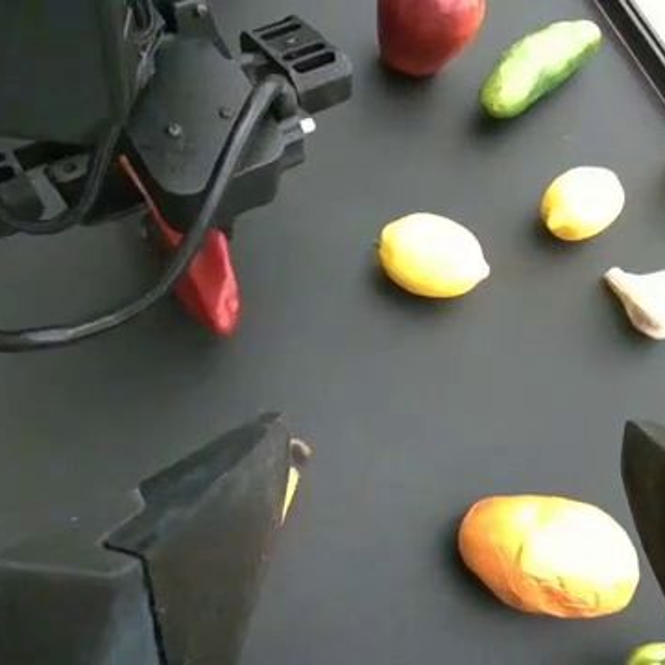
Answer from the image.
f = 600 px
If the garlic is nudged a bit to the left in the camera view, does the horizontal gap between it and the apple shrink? yes
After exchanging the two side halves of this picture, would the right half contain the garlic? no
